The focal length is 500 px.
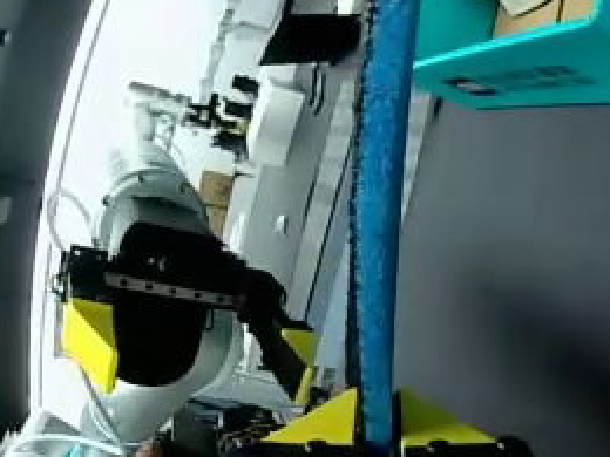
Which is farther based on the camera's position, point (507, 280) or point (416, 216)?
point (416, 216)

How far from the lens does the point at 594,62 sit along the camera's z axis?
305mm

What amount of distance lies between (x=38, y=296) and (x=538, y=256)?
196.39 inches

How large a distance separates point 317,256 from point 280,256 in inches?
17.76

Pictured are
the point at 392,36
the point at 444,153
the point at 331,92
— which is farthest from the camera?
the point at 331,92

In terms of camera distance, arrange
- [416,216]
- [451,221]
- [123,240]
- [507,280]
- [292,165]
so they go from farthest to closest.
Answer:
[292,165]
[416,216]
[451,221]
[507,280]
[123,240]

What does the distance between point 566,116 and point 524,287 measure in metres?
0.185

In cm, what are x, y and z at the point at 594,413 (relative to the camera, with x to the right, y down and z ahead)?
(23.5, 16.0, 33.9)

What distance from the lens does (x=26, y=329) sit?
4.502 m

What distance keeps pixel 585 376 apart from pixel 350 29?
1143mm

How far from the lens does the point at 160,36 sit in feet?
14.098

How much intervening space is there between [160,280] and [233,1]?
12.599 ft

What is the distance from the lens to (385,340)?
0.085 meters

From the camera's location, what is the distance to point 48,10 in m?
3.941

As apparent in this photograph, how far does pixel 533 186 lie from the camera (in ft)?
1.584

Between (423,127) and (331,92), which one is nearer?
(423,127)

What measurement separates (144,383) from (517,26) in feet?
1.882

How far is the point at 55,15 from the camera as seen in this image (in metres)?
3.971

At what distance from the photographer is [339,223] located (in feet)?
3.950

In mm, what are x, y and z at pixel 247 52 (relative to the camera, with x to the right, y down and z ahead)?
(-534, -1524, 4108)

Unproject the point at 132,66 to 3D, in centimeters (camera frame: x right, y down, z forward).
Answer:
(-167.6, -149.7, 431.0)

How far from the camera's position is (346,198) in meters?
1.189

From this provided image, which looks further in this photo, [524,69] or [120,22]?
[120,22]
